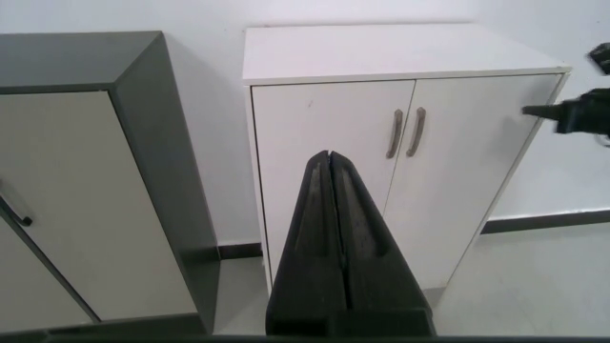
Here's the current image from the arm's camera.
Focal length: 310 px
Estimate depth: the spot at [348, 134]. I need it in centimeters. 44.9 cm
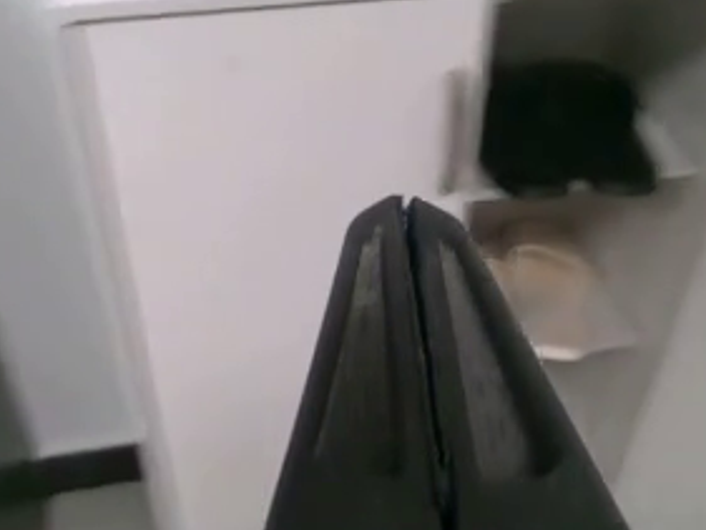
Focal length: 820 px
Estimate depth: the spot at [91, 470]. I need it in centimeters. 92.1 cm
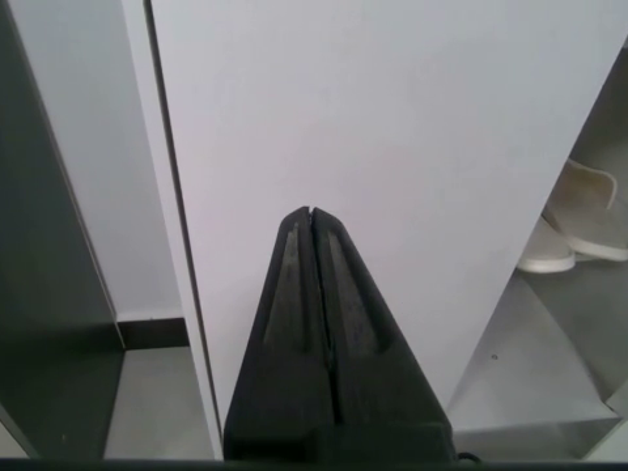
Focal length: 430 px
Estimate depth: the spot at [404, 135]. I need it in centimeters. 22.4 cm
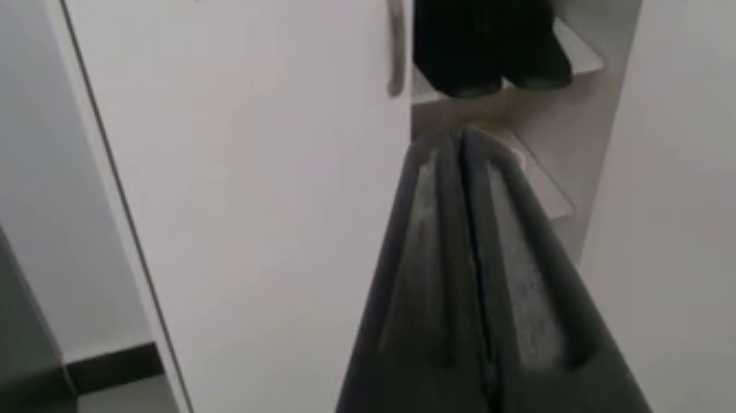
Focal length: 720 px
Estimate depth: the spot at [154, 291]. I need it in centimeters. 57.3 cm
